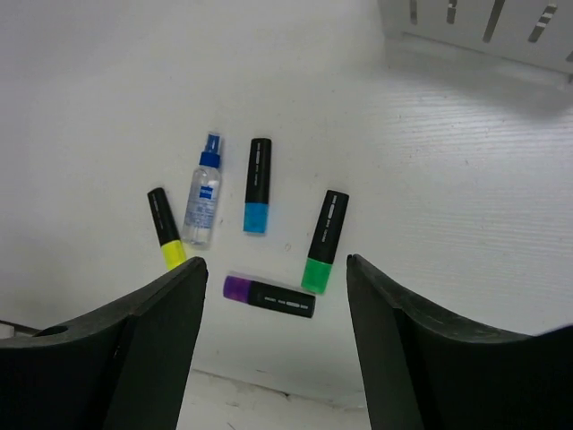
1. What is the distance between the camera and the green highlighter at (325, 241)? Reply in plain English.
Somewhere near 14.0in.
2. Looking at this photo, what's the depth of the spot at pixel (406, 14)? Reply in plain English.
11.9in or so.
3. From the viewpoint of this shot, is the purple highlighter at (269, 297) under 11in away?
No
4. The spot at pixel (249, 413) vs the spot at pixel (479, 110): how much deeper into the scene is the first? Reply in plain English.
Around 3.1in deeper.
